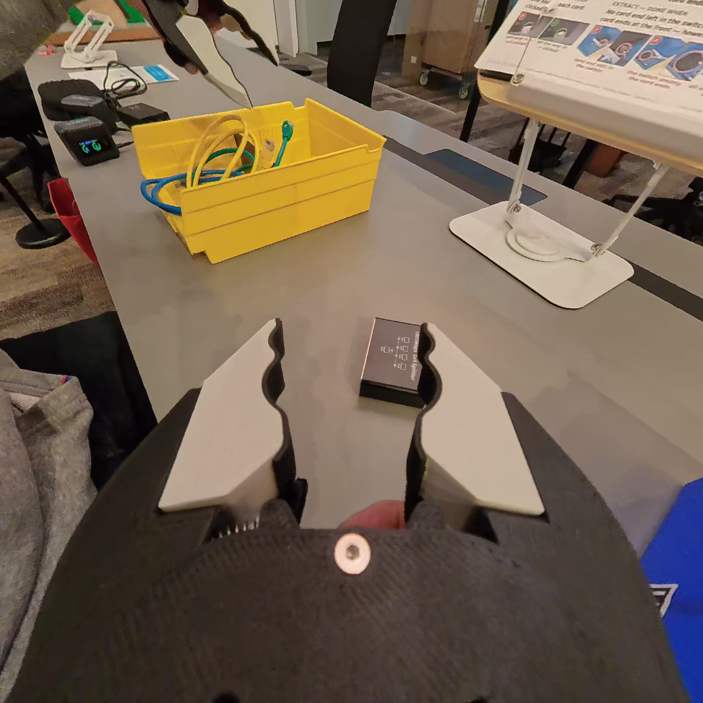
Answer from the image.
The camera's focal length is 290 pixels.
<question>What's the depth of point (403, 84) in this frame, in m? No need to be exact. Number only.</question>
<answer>3.47</answer>
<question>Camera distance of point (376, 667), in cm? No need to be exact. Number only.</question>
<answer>4</answer>
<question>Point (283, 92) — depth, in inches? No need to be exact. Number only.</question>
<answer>35</answer>
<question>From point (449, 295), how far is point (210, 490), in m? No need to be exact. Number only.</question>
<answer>0.36</answer>
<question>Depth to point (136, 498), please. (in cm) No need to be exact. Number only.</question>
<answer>6</answer>
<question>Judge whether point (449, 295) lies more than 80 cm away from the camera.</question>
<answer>no</answer>
